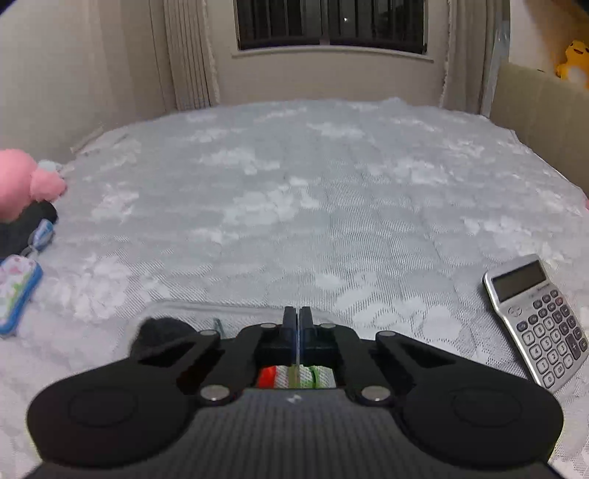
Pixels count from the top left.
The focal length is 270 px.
**Distance between the point at (156, 150) and the point at (156, 340) please
Report lengths in millimeters. Use a full sentence.**
The segment joining the point at (156, 150) and the point at (156, 340) has a length of 702 mm.

**Can you tell if the point at (184, 171) is closer to the camera than the point at (130, 60)? (yes/no)**
Yes.

**What's the depth of the point at (156, 340) in this frame? Report lengths in millimeters. Use a full sentence.**
In camera coordinates, the point at (156, 340) has a depth of 181 mm.

**As seen in the photo, which lies farther from the camera: the point at (415, 197) or the point at (156, 150)? Use a full sentence.**
Comparing the point at (156, 150) and the point at (415, 197), the more distant object is the point at (156, 150).

**Range to the point at (129, 312)? Report lengths in millimeters. Use a full sentence.**
Measured from the camera, the point at (129, 312) is 277 mm away.

**How far does the camera sit from the point at (268, 149)? Report lengths in millimeters. Use a full sentence.**
Relative to the camera, the point at (268, 149) sits at a depth of 612 mm.

**How far is the point at (129, 312) away from the point at (130, 60)? Report lengths in millimeters. Use a full sentence.**
A straight line from the point at (129, 312) to the point at (130, 60) would be 1704 mm long.

